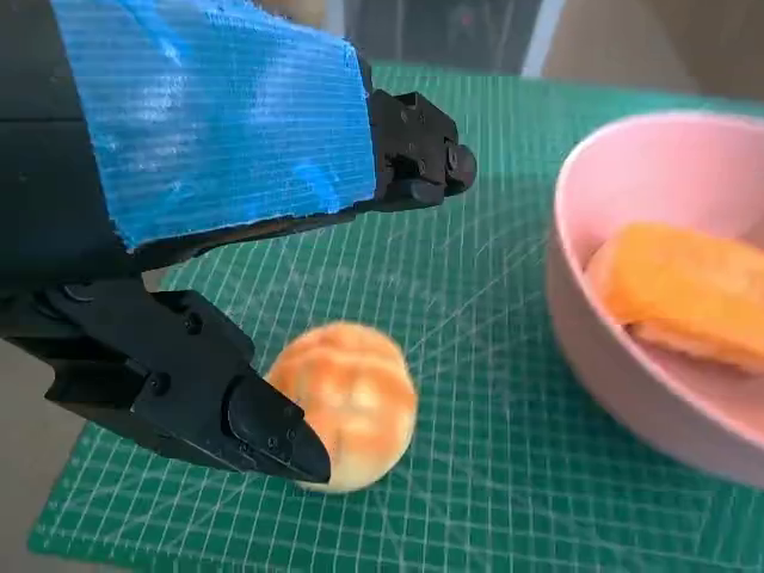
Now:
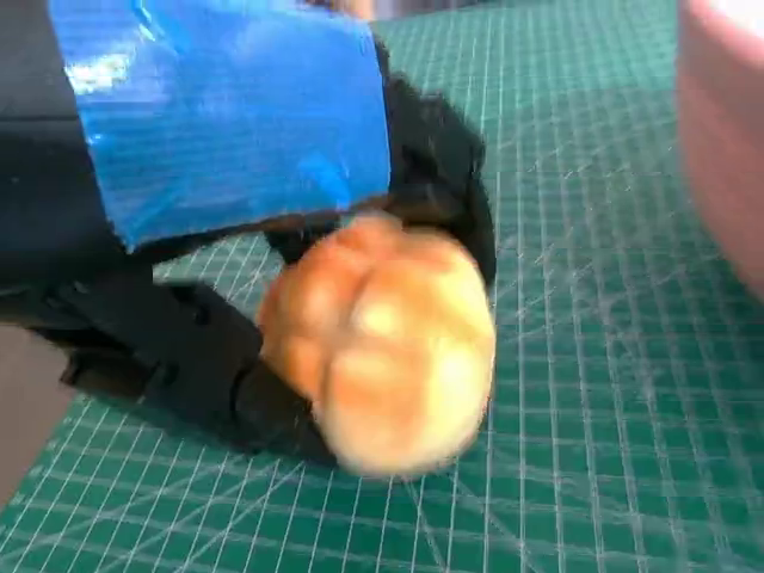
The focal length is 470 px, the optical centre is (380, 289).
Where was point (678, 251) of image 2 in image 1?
[540, 319]
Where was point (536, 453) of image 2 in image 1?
[440, 445]
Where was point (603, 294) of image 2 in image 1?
[491, 343]
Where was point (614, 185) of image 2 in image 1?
[508, 263]
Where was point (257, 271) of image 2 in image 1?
[247, 294]
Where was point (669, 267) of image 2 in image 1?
[533, 330]
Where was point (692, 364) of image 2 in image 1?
[534, 398]
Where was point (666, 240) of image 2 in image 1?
[534, 310]
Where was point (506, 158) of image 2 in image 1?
[439, 224]
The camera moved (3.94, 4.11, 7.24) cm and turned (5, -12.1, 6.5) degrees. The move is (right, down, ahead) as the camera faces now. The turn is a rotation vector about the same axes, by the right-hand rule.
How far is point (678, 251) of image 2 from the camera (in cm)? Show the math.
Match in image 1: (540, 319)
Lens distortion: small
Without the rotation = (540, 319) rotated by (-5, 12.1, -6.5) degrees = (668, 339)
Disparity in y = 339 - 251 = 88 px
Pixels from centre = 339 - 289 = 50 px
Depth = (focal length * move down - pixels from centre * move ahead) / disparity = (470 * 4.11 - 50 * 7.24) / 88 = (1931.7 - 362) / 88 = 1569.7 / 88 = 17.8 cm
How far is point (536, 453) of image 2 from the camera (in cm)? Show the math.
Match in image 1: (440, 445)
Lens distortion: small
Without the rotation = (440, 445) rotated by (-5, 12.1, -6.5) degrees = (571, 488)
Disparity in x = 571 - 536 = 35 px
Pixels from centre = 571 - 380 = 191 px
Depth = (focal length * move right - pixels from centre * move ahead) / disparity = (470 * 3.94 - 191 * 7.24) / 35 = (1851.8 - 1382.84) / 35 = 468.96 / 35 = 13.4 cm
